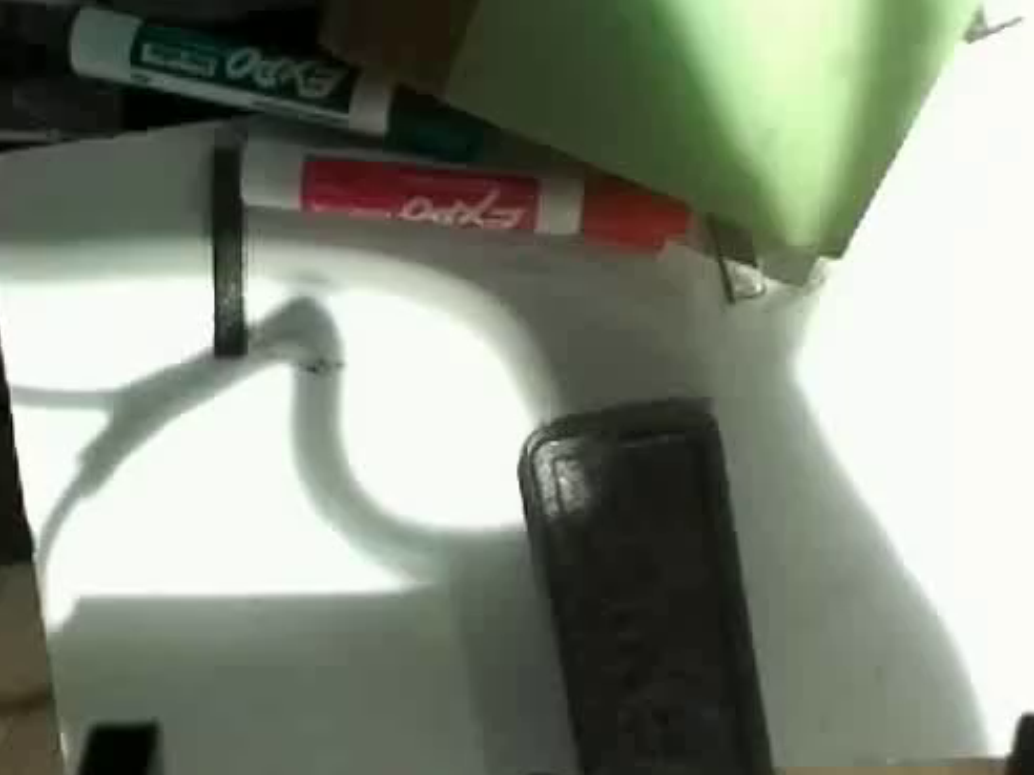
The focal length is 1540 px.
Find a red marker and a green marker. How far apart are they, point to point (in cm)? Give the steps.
Red marker: pixel (339, 181), depth ≈ 42.8 cm
Green marker: pixel (160, 55), depth ≈ 42.1 cm
Gap in the image plane ≈ 5.9 cm
Depth gap = 42.8 - 42.1 = 0.7 cm
Distance = √(gap in the image plane² + depth gap²) = √(5.9² + 0.7²) = 5.9 cm
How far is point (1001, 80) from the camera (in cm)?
39.4
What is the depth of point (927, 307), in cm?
40.8
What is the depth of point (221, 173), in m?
0.441
